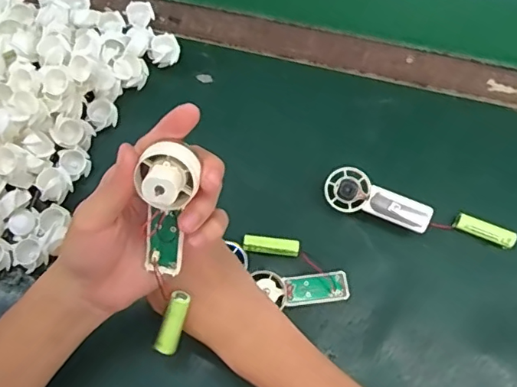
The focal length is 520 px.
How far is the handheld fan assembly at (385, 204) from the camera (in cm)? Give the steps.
Endpoints: (326, 177), (426, 230)
Real size ≈ 10.2 cm
Apparent size = √((426 - 326)² + (230 - 177)²) = 113 px
Distance from the camera = focal length · real size / apparent size = 520 · 10.2 / 113 = 46.9 cm
